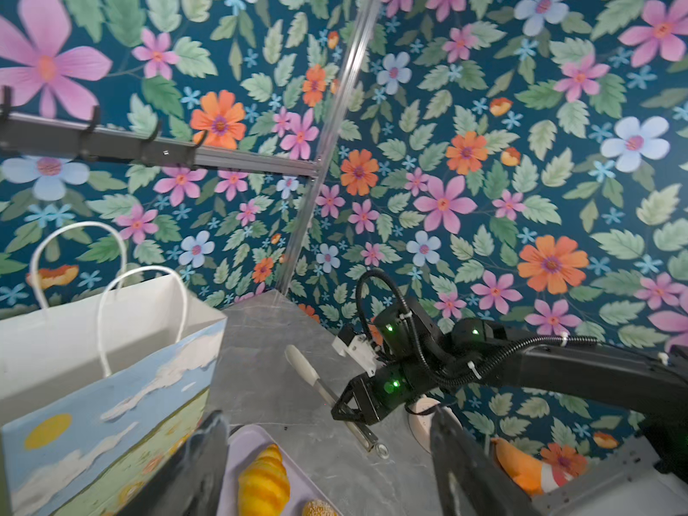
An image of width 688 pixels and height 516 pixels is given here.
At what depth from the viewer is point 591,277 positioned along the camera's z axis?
1.958 ft

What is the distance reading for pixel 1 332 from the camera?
0.827ft

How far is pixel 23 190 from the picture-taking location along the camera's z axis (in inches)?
14.50

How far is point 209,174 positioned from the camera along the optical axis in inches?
23.35

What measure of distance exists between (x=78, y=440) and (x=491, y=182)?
0.769m

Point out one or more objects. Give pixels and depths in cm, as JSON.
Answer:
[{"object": "paper bag", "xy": [90, 403], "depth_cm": 24.8}]

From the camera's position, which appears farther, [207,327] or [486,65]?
[486,65]

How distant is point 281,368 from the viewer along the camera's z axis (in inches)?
27.26

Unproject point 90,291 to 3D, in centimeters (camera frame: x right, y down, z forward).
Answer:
(-45.6, 5.7, 49.7)

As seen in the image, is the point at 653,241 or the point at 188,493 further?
the point at 653,241

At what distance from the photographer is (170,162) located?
0.474 metres

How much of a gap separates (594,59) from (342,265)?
682mm

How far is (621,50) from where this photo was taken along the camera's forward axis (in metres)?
0.523

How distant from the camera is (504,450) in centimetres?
70.3

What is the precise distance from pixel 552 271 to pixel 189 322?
27.42 inches

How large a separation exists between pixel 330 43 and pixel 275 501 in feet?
2.819

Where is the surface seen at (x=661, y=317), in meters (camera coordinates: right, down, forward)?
(0.577, 0.101, 0.553)

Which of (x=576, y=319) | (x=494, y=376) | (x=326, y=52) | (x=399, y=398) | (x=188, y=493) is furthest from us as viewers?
(x=326, y=52)
